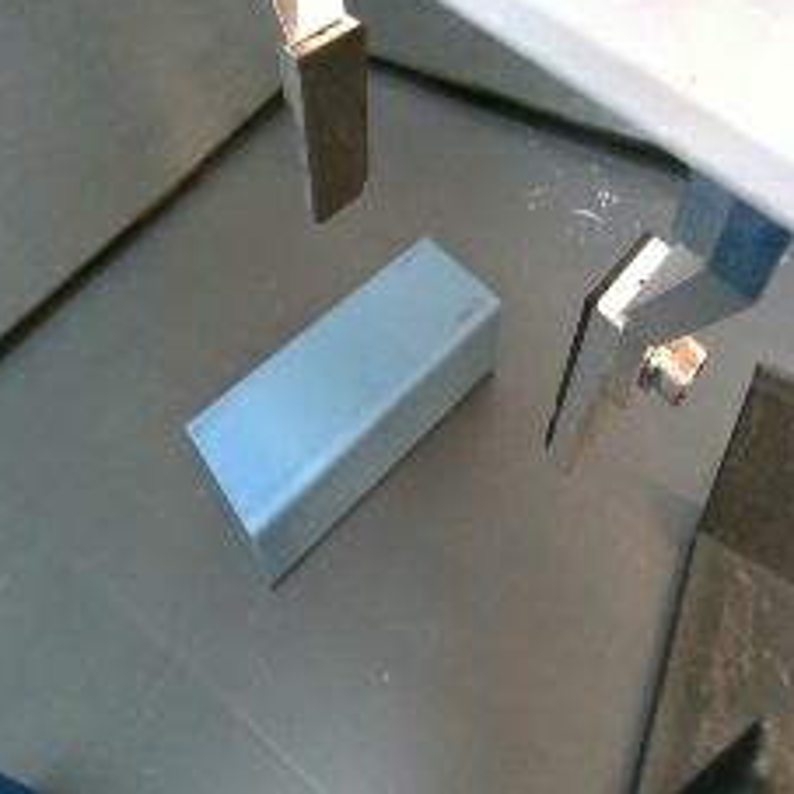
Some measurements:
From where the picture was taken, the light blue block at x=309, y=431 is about 16.2 cm away.
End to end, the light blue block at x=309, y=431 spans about 9.8 cm.
